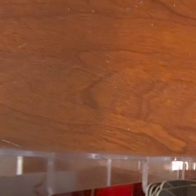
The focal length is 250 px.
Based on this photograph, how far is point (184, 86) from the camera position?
14.5 cm

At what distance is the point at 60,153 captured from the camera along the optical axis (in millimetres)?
184

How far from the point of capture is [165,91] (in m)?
0.15

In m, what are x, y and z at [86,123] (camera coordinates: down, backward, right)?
(0.017, -0.177, -0.006)

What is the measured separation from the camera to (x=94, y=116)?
0.17 metres

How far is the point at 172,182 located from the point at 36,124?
0.13 m

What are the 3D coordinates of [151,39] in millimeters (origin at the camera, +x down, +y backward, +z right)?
(-34, -162, 33)

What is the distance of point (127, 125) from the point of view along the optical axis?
0.530 feet

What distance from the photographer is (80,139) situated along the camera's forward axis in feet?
0.58

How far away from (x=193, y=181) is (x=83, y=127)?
3.68 inches

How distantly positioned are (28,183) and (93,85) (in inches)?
3.41

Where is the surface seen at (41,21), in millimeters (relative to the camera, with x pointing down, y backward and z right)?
(-47, -209, -34)

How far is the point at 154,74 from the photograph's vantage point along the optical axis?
0.515ft

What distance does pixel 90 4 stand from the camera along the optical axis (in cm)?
19.0

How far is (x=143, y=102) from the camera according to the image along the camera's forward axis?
158 millimetres
